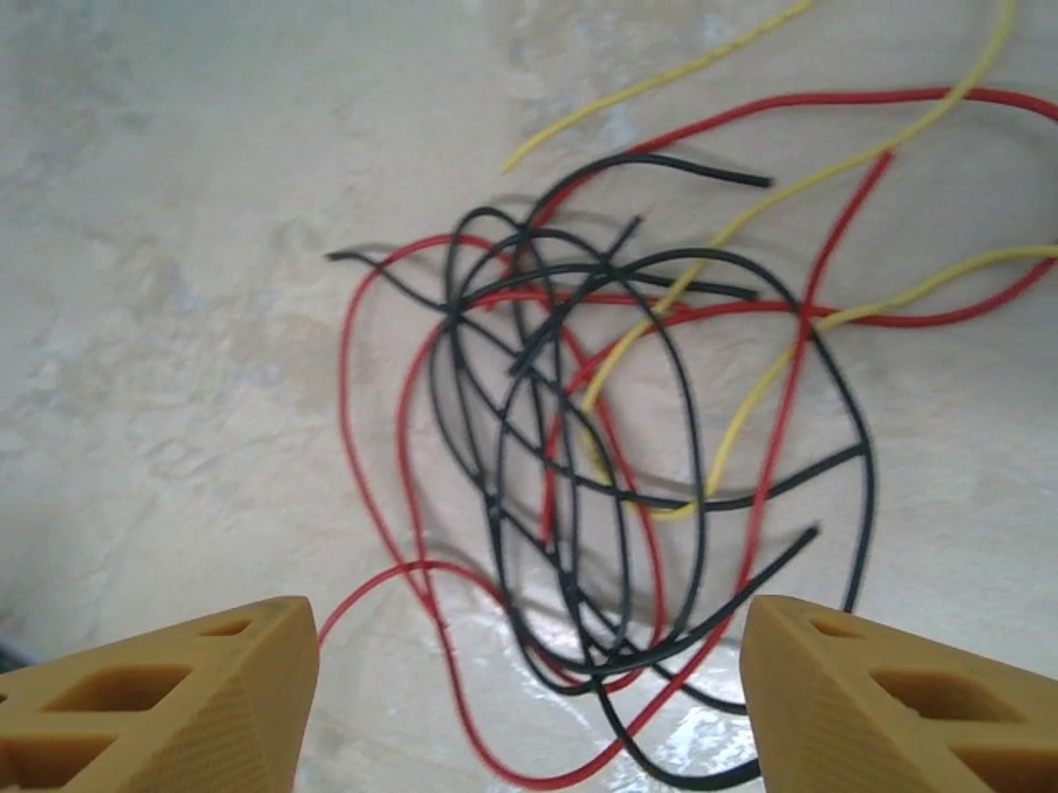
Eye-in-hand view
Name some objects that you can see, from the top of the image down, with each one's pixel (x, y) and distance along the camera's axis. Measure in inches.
- yellow wire: [629, 93], 9.0 in
- black wire: [496, 360], 9.8 in

